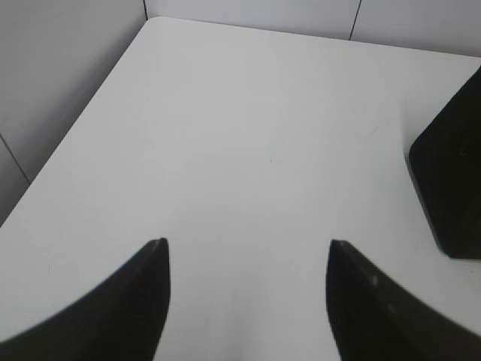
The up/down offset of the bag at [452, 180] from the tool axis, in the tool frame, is 71 mm down.
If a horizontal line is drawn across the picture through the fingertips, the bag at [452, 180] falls above it.
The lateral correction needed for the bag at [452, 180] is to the right.
